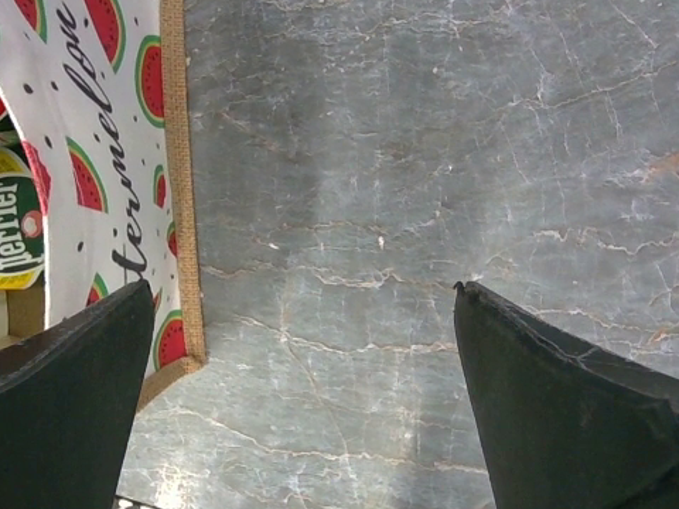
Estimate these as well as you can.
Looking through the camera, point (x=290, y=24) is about 11.1 in away.
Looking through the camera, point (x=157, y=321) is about 11.5 in away.
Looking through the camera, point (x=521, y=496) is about 4.2 in away.
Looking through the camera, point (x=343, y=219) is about 11.8 in away.
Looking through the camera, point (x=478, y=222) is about 11.4 in away.
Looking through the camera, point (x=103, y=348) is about 4.4 in away.
